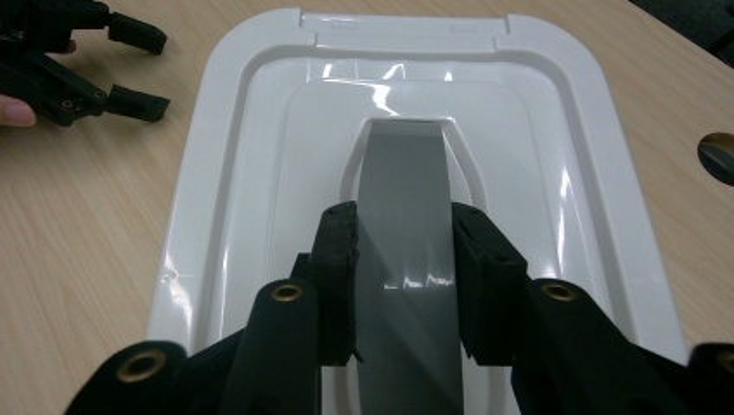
**How far into the scene is pixel [302, 294], counting from the camera?
A: 0.125 metres
B: 0.222 metres
C: 0.040 metres
D: 0.071 metres**
D

**What's the distance from my viewpoint to pixel [556, 23]?
A: 0.239 metres
B: 0.352 metres**
B

**Any idea how far pixel [56, 372] is from pixel [248, 383]?
A: 1.117 metres
B: 0.275 metres
C: 0.555 metres
D: 2.249 metres**
B

